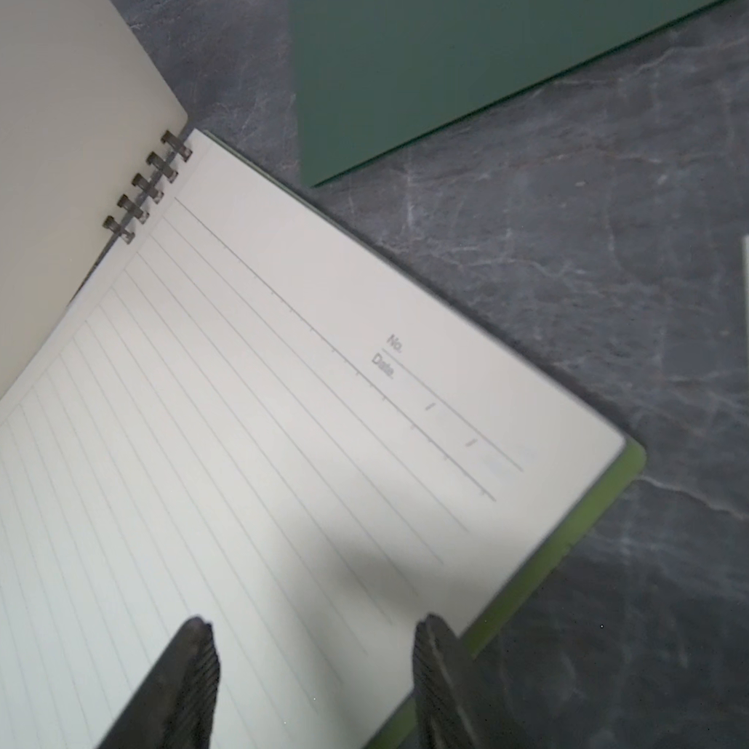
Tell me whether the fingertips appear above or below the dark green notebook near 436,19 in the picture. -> below
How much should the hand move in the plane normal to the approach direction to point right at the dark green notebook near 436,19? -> right 39 millimetres / up 110 millimetres
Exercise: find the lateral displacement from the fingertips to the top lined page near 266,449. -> left 14 millimetres
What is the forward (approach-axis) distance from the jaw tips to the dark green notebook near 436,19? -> 127 millimetres
